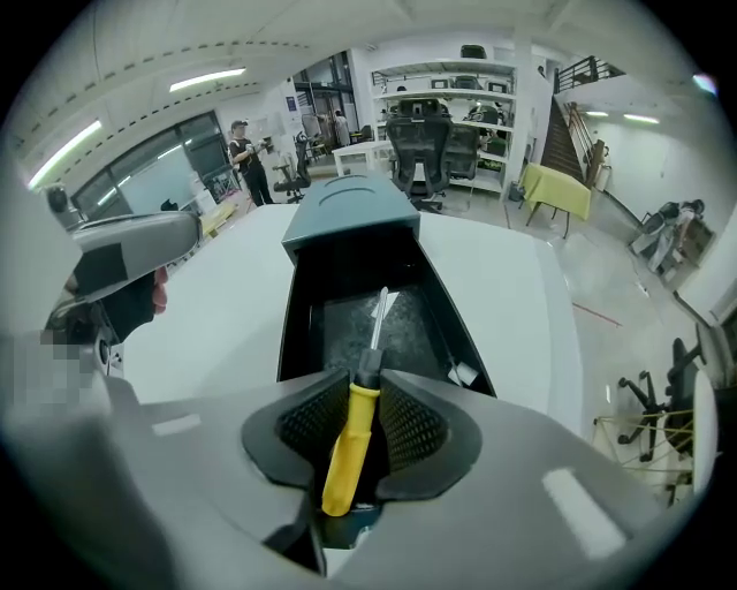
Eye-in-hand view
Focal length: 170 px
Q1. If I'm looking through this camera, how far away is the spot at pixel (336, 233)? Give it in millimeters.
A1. 167 millimeters

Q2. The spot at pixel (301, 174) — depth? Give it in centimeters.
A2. 230.3 centimeters

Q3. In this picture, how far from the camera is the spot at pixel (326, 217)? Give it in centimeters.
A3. 19.2 centimeters

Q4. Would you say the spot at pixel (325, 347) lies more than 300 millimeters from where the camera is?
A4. no

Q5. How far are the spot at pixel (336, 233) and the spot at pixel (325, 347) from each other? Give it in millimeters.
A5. 113 millimeters

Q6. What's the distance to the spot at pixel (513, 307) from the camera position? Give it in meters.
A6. 0.157 meters

